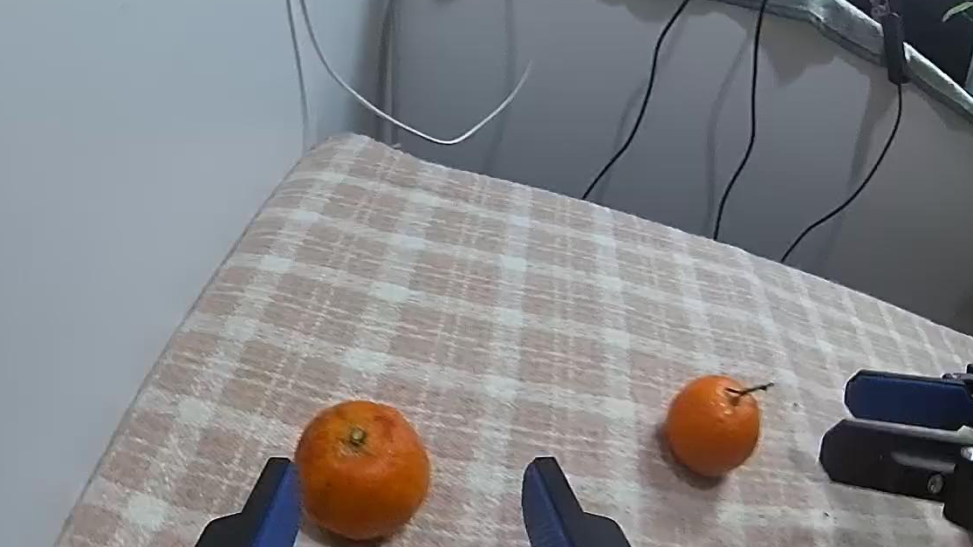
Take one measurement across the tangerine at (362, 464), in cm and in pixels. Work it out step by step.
True size ≈ 4.0 cm
Edge pixels: (349, 399), (379, 541)
Apparent size = sqrt((379 - 349)^2 + (541 - 399)^2) = 145 px
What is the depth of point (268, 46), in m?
0.209
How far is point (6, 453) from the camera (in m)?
0.104
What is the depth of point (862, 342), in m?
0.252
